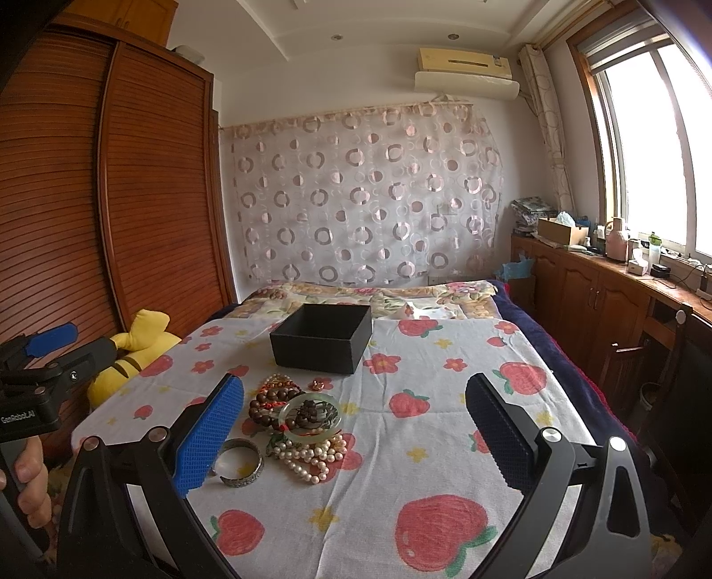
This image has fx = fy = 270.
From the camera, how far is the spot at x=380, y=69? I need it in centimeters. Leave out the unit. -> 168
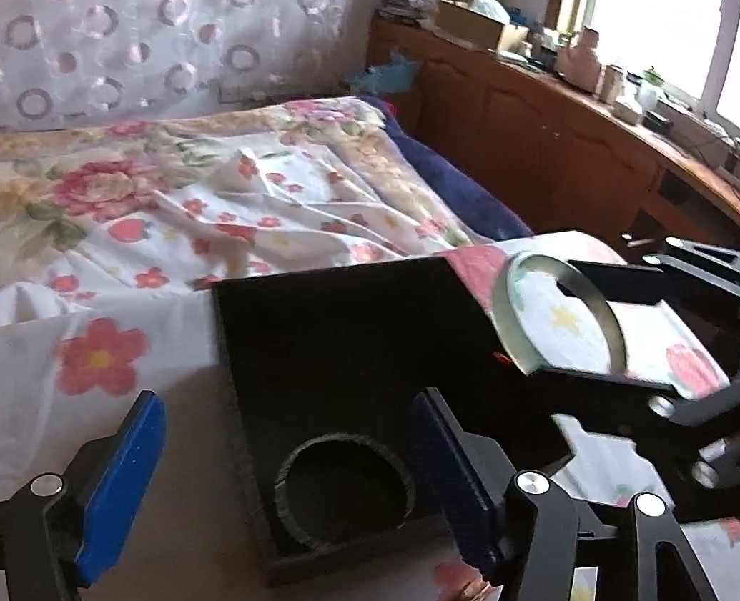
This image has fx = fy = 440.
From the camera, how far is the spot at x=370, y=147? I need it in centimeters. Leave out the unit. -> 109
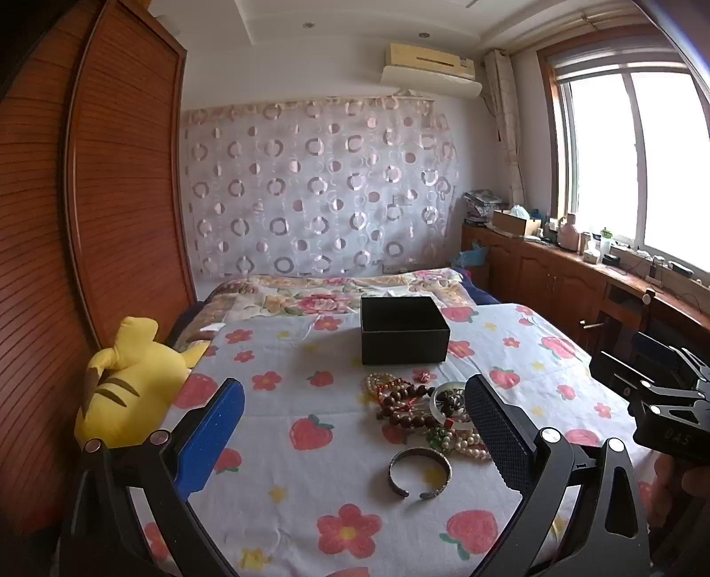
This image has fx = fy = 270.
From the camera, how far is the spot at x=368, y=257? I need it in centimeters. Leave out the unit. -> 229
